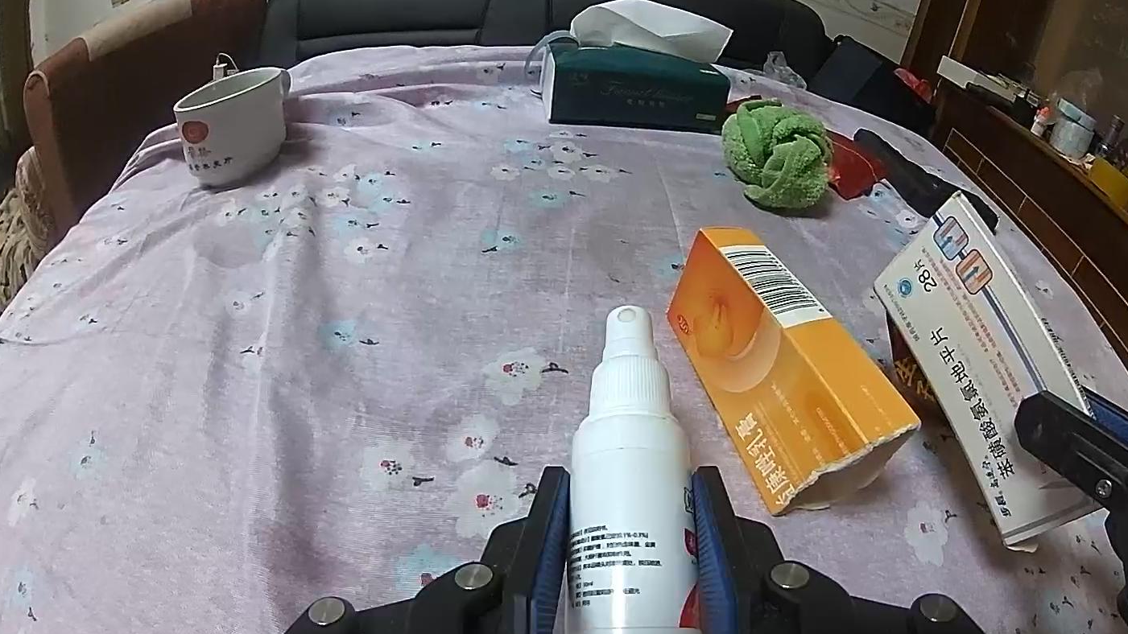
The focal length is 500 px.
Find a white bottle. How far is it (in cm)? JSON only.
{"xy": [633, 546], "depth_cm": 9.7}
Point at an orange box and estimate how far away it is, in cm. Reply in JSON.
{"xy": [811, 415], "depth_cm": 14.1}
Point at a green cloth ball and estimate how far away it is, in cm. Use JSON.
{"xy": [776, 146], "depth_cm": 28.8}
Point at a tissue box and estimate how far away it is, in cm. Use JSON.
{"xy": [588, 84], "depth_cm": 33.6}
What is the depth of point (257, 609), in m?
0.095
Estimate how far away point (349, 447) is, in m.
0.141
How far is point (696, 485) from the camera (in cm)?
11.2
